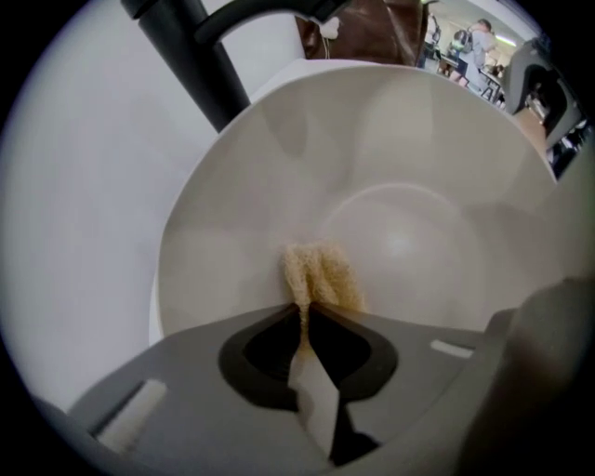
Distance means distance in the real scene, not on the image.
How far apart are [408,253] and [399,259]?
0.011 meters

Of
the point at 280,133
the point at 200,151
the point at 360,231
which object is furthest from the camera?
the point at 200,151

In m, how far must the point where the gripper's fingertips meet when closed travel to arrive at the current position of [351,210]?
0.086

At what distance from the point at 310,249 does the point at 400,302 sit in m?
0.089

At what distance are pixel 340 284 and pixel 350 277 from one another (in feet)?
0.034

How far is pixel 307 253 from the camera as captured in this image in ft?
0.370

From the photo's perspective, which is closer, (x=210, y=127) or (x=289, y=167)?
(x=289, y=167)

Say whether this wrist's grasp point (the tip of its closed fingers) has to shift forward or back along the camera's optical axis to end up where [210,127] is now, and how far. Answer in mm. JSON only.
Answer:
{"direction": "forward", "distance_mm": 33}

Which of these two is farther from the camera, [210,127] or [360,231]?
[210,127]

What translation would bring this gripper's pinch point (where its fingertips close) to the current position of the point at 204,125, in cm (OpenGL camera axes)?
(-13.5, 20.7, -2.7)

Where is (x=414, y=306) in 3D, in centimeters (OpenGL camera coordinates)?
(9.9, -5.8, -9.3)

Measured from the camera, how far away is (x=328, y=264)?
0.113 metres

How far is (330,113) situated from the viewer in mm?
85

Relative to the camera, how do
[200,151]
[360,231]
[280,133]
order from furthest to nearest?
[200,151]
[360,231]
[280,133]

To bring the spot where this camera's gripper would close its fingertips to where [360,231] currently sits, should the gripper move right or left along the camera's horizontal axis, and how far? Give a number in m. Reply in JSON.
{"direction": "right", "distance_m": 0.043}

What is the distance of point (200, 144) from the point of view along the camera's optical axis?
137 millimetres

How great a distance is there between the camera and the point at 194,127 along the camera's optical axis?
0.421 feet

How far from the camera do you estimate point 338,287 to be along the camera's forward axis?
0.112 meters

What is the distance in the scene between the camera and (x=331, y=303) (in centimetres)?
10.8

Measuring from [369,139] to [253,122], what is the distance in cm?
9.3

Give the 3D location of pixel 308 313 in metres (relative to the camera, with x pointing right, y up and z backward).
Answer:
(0.007, -0.058, -0.100)

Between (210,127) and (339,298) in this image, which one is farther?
(210,127)

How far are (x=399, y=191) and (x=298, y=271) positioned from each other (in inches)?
4.50

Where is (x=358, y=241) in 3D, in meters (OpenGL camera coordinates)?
(0.049, -0.002, -0.110)

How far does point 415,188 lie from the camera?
0.104 metres

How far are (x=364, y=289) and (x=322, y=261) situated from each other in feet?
0.140

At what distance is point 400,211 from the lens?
0.351 ft
